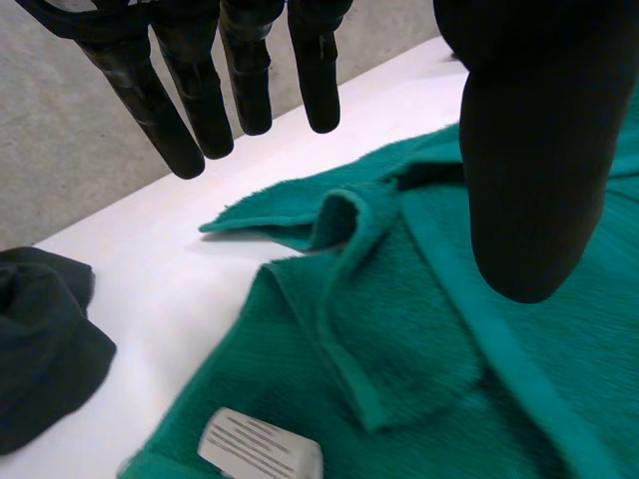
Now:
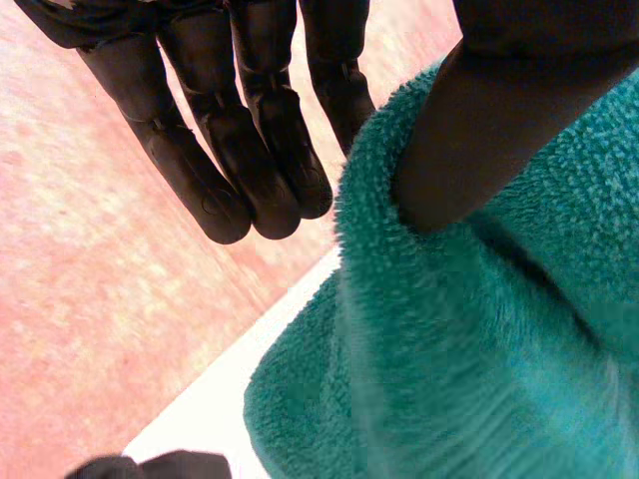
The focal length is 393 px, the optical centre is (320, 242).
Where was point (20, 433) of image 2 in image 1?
out of view
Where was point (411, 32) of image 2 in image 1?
out of view
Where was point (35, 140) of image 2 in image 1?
out of view
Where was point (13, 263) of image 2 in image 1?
out of view
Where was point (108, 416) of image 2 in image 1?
out of view
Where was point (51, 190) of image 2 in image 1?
out of view
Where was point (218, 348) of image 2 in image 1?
[116, 188]
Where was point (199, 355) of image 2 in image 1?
[92, 190]
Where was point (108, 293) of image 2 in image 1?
out of view
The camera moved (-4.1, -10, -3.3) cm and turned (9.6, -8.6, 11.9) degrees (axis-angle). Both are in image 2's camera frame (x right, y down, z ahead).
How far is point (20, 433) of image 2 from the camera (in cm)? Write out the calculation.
Match in image 1: out of view, so can't triangulate
Depth ≈ 50.3 cm
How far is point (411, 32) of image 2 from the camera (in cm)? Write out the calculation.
Match in image 1: out of view, so can't triangulate
Depth ≈ 84.7 cm
